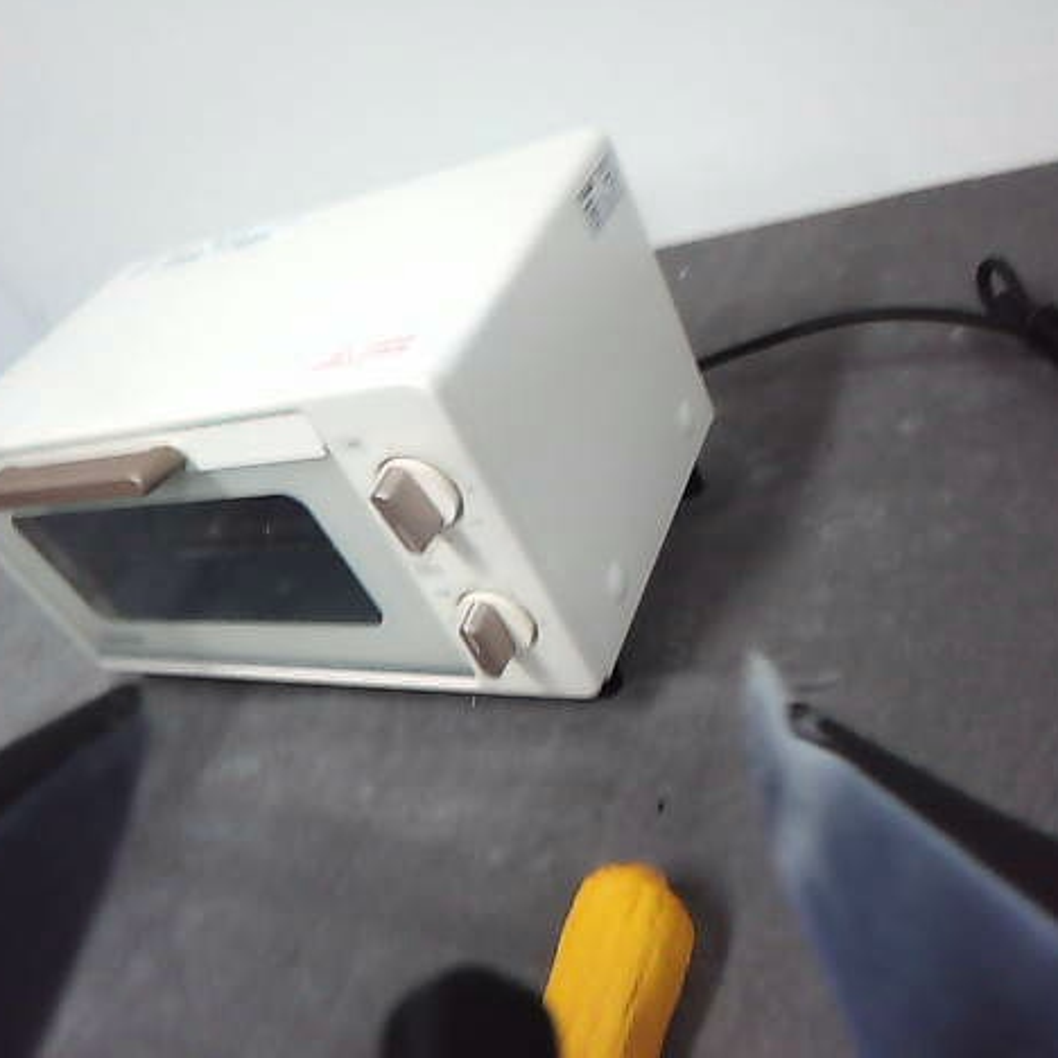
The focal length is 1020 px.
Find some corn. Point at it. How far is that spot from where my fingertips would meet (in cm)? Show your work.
Where the fingertips would meet: at (455, 708), depth ≈ 13.4 cm
Corn: at (627, 943), depth ≈ 35.4 cm
Ahead = object depth − fingertip depth = 35.4 − 13.4 = 22.0 cm
Right of the fingertips ≈ 5.9 cm
Down from the fingertips ≈ 12.4 cm
Straight-line distance = √(ahead² + right² + down²) = √(22.0² + 5.9² + 12.4²) = 25.9 cm
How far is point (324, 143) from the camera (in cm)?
88.9
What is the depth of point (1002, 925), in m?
0.084
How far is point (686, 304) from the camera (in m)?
0.734
